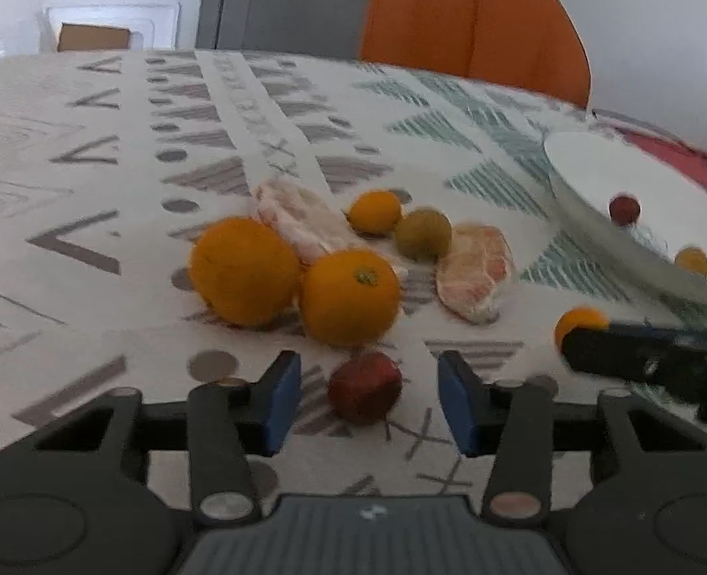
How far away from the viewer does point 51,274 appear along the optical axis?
0.177 meters

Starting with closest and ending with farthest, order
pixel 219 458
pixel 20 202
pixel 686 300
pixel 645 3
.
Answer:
1. pixel 219 458
2. pixel 20 202
3. pixel 686 300
4. pixel 645 3

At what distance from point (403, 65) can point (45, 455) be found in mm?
729

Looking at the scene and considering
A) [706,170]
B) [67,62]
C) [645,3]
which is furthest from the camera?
[645,3]

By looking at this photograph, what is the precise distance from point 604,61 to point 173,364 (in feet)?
4.057

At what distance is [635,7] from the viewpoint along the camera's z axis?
2.902 feet

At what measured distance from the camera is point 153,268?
19.7cm

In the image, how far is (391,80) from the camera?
456 mm

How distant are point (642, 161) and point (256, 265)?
367 millimetres

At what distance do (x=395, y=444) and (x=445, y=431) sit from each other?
0.021 meters

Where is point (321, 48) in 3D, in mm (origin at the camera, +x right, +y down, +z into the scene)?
(-119, -831, 1580)

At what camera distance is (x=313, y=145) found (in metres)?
0.301

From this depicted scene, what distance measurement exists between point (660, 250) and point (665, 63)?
0.847 m

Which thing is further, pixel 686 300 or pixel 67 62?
pixel 67 62

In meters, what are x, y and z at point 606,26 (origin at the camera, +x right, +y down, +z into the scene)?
(0.631, -0.640, 0.986)

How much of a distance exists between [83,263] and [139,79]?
22.6cm

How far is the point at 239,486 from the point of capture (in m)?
0.068

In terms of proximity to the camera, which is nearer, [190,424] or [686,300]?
[190,424]

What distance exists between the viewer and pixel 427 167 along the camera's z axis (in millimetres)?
319

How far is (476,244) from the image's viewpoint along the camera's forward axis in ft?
0.793

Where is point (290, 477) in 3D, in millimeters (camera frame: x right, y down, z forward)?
(-20, 60, 146)

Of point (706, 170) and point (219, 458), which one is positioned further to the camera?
point (706, 170)

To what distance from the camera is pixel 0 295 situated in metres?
0.161
